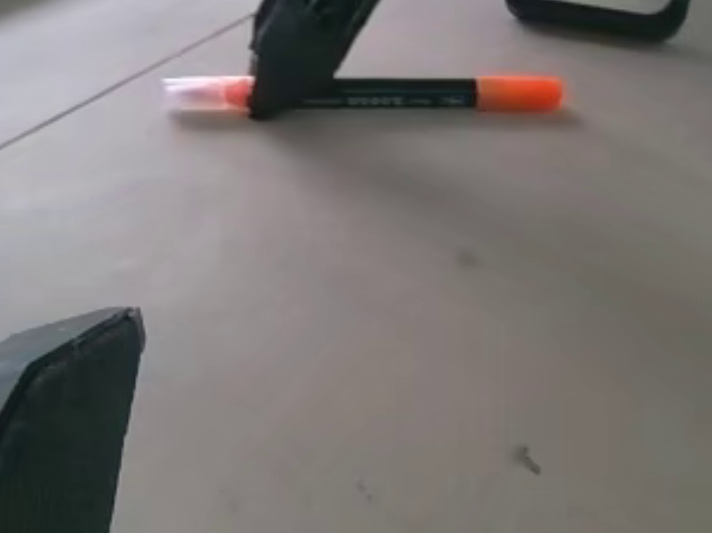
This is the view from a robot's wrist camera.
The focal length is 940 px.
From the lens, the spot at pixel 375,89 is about 33.3 centimeters away.
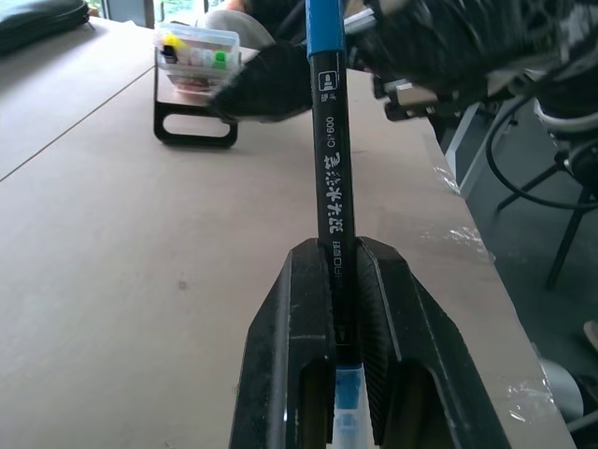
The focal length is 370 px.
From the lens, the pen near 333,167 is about 9.0 centimeters away.
